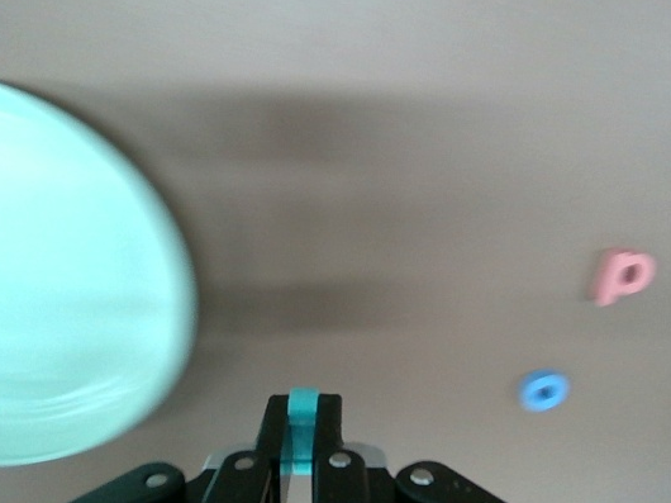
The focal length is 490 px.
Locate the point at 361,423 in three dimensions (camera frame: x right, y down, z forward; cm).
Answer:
(1.6, 10.4, 30.0)

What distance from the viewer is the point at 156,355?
0.253 meters

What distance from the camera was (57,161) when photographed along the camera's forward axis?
221 mm

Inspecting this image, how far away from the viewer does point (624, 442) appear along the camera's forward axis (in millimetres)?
324

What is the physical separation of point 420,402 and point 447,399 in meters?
0.016

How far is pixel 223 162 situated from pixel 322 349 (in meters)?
0.116

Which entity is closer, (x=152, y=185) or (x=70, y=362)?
(x=152, y=185)

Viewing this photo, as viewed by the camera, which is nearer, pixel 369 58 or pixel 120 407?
pixel 369 58

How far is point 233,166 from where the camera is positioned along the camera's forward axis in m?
0.234

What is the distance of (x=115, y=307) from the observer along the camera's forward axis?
250mm

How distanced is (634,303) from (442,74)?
6.93 inches

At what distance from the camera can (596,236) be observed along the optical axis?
264mm

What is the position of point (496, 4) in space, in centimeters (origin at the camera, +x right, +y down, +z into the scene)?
(7.2, -11.1, 21.5)

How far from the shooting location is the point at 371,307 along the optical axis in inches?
10.62

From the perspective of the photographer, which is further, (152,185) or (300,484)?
(300,484)

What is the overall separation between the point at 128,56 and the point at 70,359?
15.8cm

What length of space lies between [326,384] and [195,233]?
11.5 centimetres

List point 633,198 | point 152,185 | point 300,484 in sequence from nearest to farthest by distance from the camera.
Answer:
point 152,185 → point 633,198 → point 300,484

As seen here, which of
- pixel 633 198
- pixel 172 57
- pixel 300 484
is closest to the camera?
pixel 172 57

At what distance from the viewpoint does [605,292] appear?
0.273 metres

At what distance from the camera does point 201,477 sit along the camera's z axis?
0.404 feet

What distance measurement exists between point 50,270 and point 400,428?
8.52 inches

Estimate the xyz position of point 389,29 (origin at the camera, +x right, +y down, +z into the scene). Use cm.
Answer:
(2.4, -9.9, 21.6)
